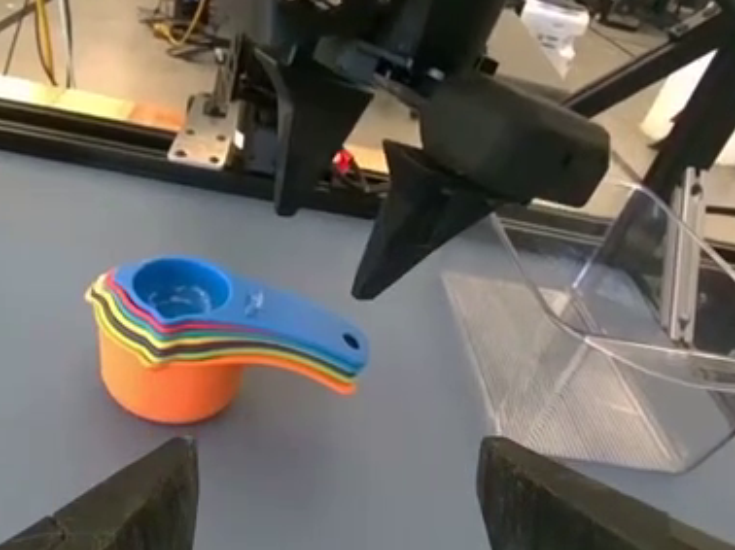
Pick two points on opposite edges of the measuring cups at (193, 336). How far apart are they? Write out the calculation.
Actual span ≈ 12.0 cm
Edge pixels: (98, 354), (328, 312)
Apparent span = √((328 − 98)² + (354 − 312)²) = 234 px
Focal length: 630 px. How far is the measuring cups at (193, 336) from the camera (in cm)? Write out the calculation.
Distance from the camera = focal length × actual span / apparent span = 630 × 12.0 / 234 = 32.3 cm
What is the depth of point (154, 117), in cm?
62.1
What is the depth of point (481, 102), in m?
0.186
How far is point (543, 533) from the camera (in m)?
0.084
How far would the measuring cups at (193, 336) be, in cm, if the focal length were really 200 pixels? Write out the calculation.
Distance from the camera = focal length × actual span / apparent span = 200 × 12.0 / 234 = 10.3 cm
